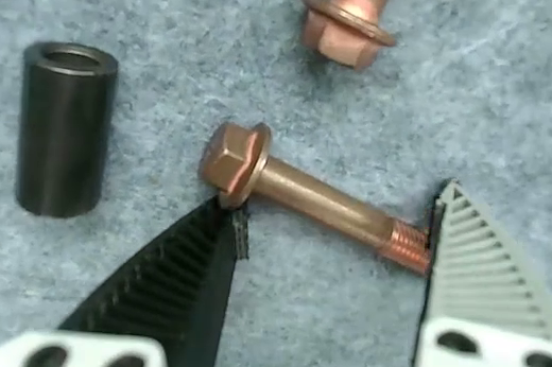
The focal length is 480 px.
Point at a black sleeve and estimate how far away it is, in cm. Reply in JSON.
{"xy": [65, 128], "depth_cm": 9.4}
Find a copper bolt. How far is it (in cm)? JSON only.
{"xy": [309, 205], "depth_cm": 11.1}
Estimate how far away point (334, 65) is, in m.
0.11
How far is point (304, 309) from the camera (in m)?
0.13
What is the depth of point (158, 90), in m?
0.11
